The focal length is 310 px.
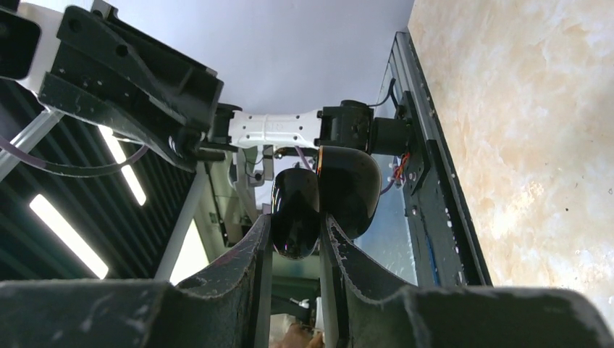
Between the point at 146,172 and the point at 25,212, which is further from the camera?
the point at 146,172

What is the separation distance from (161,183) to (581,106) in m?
4.34

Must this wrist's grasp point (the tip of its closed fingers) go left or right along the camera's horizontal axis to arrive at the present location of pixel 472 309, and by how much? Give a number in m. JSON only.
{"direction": "right", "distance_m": 0.021}

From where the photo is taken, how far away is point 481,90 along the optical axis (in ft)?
1.07

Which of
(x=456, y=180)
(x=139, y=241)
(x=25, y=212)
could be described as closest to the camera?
(x=456, y=180)

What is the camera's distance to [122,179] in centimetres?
321.2

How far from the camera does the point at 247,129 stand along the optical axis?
1.907ft

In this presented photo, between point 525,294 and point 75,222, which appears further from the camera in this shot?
point 75,222

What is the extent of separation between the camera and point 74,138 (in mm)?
2555

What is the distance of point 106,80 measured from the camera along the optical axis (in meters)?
0.21

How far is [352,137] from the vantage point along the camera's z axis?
49.1 cm

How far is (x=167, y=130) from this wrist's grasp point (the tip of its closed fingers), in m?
0.10

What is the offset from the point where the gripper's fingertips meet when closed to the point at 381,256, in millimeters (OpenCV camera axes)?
(158, 146, 500)

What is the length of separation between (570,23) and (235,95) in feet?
2.48

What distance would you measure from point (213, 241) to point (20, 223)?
288.2cm

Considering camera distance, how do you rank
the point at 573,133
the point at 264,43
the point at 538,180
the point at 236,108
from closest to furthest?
1. the point at 573,133
2. the point at 538,180
3. the point at 236,108
4. the point at 264,43

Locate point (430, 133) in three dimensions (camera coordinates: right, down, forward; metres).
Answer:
(0.183, -0.063, 0.465)

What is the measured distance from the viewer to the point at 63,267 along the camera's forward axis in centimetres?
250.1

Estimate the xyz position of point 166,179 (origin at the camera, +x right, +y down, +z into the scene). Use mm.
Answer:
(-1860, 43, 4117)

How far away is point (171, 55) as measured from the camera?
21.3 centimetres

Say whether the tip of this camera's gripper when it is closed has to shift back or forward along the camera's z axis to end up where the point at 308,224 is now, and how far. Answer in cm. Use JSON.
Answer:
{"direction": "back", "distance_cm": 2.2}

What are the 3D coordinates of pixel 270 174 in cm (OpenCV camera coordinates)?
(-12.3, -0.6, 104.8)

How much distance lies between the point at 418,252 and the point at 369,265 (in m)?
0.40

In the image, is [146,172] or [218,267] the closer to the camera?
[218,267]

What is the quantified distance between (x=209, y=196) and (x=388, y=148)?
178.92 inches

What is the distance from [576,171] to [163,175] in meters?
4.33

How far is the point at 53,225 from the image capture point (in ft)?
7.73
